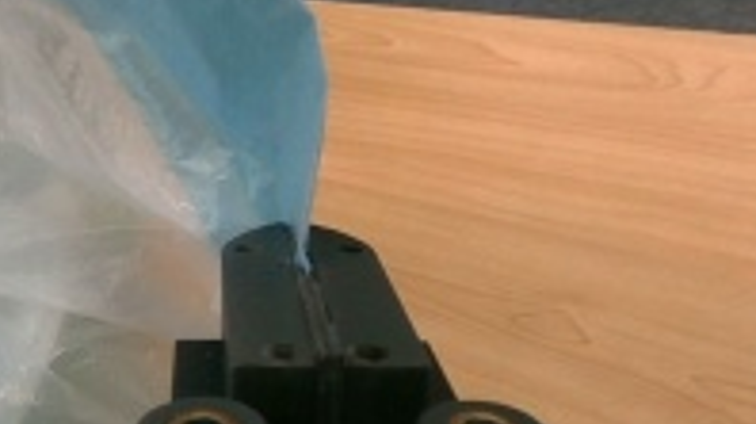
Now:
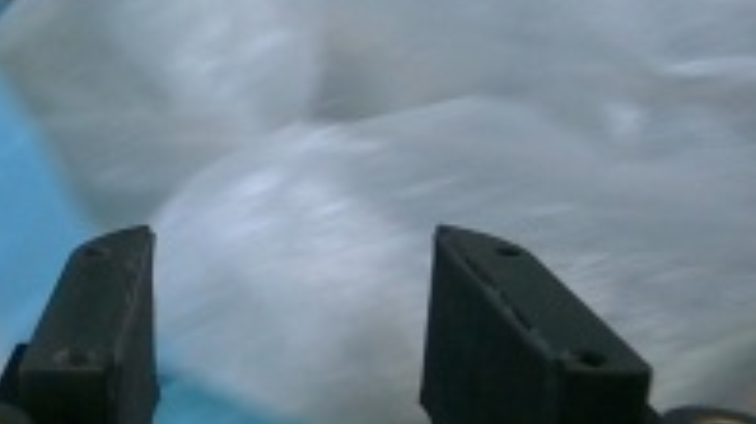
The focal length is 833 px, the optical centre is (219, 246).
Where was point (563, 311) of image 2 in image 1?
on the gripper
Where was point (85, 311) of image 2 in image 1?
on the gripper
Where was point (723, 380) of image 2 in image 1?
out of view
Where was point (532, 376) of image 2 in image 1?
on the gripper
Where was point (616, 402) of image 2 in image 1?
on the gripper
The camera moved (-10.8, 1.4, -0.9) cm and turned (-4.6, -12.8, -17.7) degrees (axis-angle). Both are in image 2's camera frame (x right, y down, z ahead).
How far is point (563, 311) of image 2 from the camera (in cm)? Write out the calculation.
Match in image 1: it moves with the camera, so can't triangulate
Depth by eye: about 8.2 cm
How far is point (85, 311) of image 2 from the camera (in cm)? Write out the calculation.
Match in image 1: it moves with the camera, so can't triangulate
Depth by eye: about 8.4 cm
